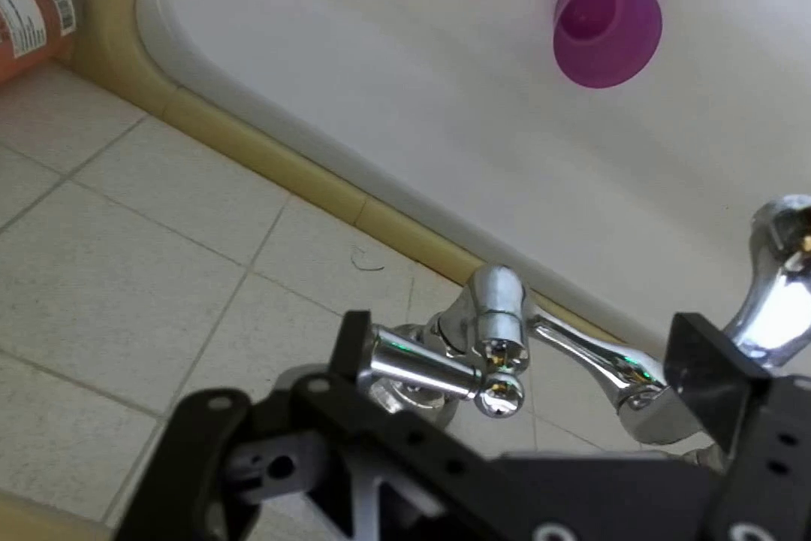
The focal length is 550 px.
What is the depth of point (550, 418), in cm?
39.9
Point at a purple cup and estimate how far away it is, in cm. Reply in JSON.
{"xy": [607, 36], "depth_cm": 40.3}
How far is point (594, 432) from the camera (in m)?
0.414
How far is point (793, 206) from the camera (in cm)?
17.9
